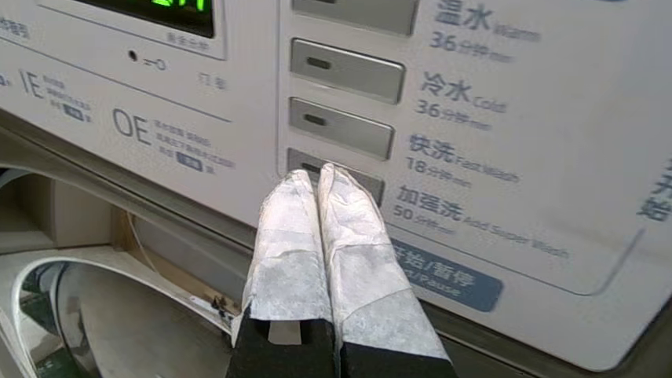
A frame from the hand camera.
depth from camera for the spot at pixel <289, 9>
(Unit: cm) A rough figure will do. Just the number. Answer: 12
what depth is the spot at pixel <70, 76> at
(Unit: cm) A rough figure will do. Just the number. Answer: 17
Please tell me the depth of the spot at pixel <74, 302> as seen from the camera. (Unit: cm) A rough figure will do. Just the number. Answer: 44
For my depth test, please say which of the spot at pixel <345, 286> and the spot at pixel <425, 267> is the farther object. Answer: spot at pixel <425, 267>
